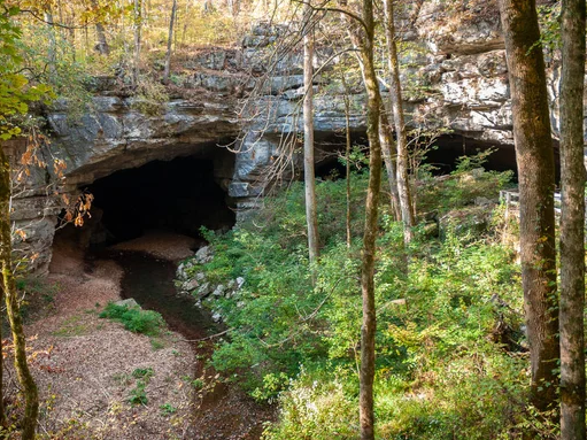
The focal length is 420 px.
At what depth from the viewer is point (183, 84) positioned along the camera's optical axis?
53.5 feet

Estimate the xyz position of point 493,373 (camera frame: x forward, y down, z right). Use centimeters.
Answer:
(475, 172, 223)

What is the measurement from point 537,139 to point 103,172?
53.5 feet

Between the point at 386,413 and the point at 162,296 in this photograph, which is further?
the point at 162,296

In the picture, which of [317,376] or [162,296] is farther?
[162,296]

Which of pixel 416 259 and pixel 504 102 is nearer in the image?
pixel 416 259

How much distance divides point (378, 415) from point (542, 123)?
405cm

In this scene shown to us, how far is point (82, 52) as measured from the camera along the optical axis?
1558 cm

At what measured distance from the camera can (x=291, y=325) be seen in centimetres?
796

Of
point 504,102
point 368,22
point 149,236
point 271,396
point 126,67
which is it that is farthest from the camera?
point 149,236

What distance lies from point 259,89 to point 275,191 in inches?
472

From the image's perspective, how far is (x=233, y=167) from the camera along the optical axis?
1918 cm

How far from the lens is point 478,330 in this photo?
541 centimetres

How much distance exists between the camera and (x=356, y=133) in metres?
17.7

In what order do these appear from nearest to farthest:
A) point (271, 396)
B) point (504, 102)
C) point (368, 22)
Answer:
1. point (368, 22)
2. point (271, 396)
3. point (504, 102)

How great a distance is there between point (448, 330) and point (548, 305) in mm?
1729

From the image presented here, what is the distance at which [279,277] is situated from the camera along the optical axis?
935cm

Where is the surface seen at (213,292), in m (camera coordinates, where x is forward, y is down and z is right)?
(14.51, 2.51, -2.80)

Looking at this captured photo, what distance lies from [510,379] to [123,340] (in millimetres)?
9250

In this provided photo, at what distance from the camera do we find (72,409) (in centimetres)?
747

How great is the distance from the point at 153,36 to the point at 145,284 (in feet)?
35.9

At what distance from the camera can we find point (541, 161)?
4.08 m

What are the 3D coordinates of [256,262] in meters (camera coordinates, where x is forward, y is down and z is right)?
(12.95, 1.31, -1.14)
